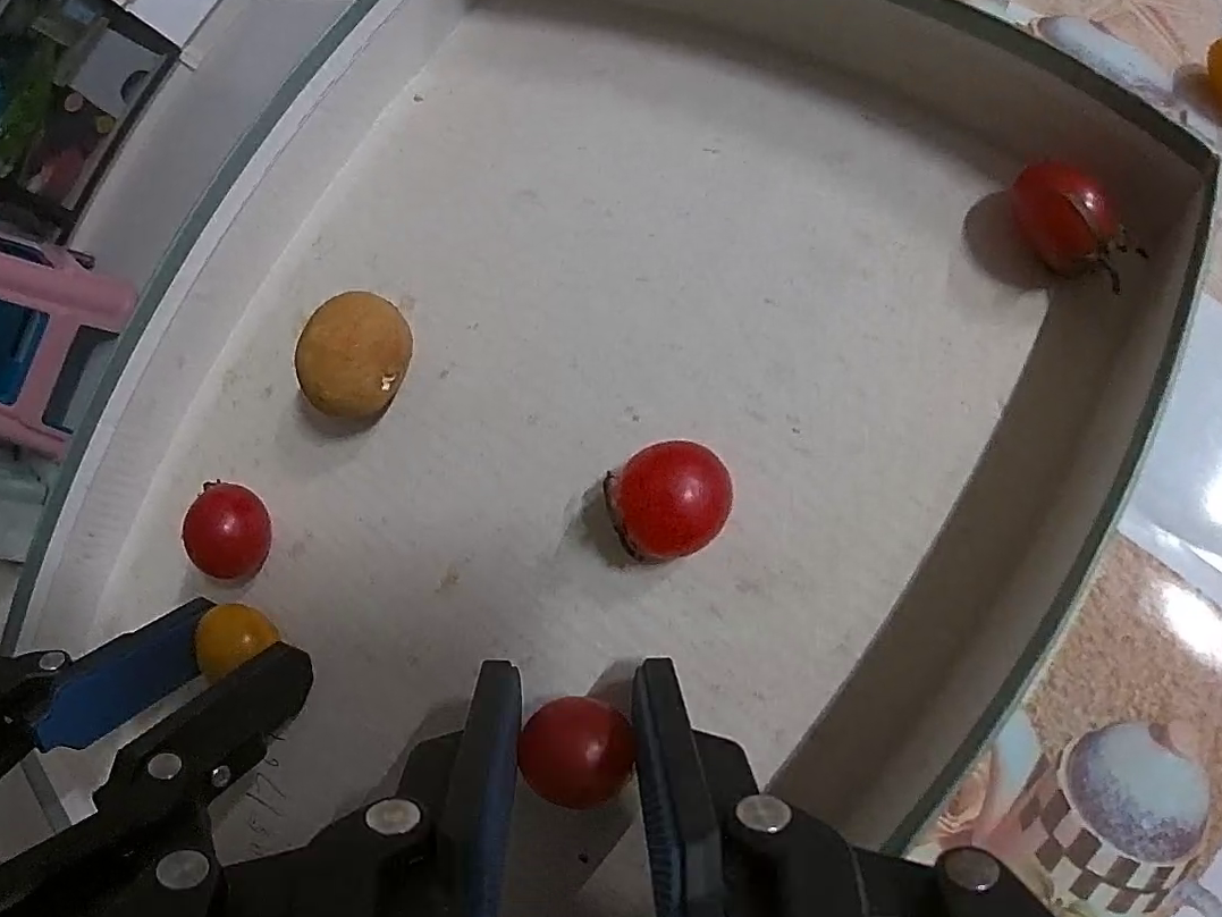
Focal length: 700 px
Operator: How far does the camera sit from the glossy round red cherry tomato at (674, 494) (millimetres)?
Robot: 118mm
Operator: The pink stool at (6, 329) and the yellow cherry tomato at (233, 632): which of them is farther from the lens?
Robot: the pink stool
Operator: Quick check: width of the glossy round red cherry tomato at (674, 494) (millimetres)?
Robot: 22mm
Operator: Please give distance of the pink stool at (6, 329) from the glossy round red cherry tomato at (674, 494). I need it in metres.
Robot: 1.48m
